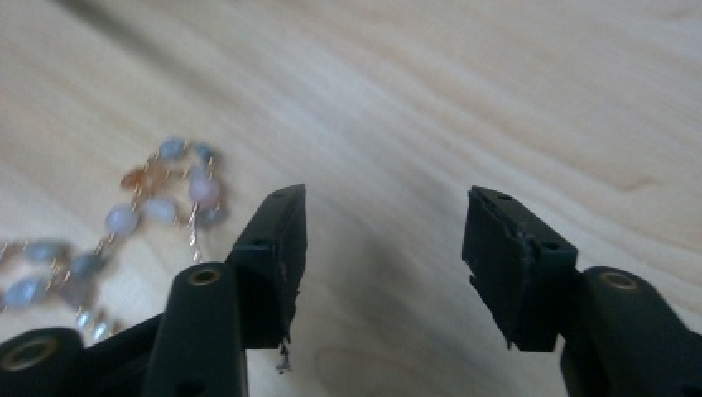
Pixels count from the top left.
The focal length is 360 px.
Checking: how far is the point at (527, 85) from my camera right now? (Unit: centimetres) -> 15.8 cm.
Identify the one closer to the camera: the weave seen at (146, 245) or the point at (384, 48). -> Weave not visible.
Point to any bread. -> No bread visible.
Give the pixel coordinates of any beads. -> (156, 205)
